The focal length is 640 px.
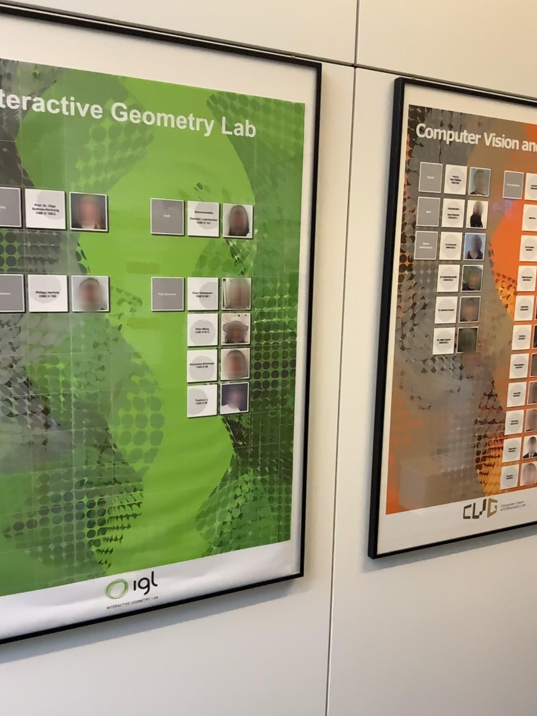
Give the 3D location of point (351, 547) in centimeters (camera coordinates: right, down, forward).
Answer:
(23, 53, 179)

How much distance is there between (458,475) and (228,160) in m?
1.14

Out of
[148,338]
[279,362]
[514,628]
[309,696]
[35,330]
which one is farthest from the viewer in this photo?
[514,628]

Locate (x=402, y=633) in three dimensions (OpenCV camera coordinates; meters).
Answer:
(0.41, 0.84, 1.94)

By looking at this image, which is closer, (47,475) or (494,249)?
(47,475)

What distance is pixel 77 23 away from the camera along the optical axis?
1.27 metres

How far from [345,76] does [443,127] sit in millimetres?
320

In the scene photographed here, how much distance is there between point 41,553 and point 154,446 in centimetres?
33

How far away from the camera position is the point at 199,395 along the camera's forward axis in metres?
1.49

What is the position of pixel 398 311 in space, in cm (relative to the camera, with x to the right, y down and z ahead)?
(35, -12, 172)

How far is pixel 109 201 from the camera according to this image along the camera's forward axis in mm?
1341

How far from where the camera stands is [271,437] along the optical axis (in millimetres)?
1596

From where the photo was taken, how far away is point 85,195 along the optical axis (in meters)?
1.32

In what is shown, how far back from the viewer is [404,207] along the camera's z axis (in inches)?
65.9

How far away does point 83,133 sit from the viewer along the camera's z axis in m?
1.29

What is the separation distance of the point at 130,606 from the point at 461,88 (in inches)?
62.1

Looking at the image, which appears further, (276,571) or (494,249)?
(494,249)

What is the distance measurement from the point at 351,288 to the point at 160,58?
71 centimetres

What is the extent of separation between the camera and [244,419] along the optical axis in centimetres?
156

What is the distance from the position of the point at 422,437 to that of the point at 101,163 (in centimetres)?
113

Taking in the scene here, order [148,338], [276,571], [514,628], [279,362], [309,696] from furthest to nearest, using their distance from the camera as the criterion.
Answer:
1. [514,628]
2. [309,696]
3. [276,571]
4. [279,362]
5. [148,338]

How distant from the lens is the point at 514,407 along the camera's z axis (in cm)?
196

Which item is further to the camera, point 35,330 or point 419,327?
point 419,327
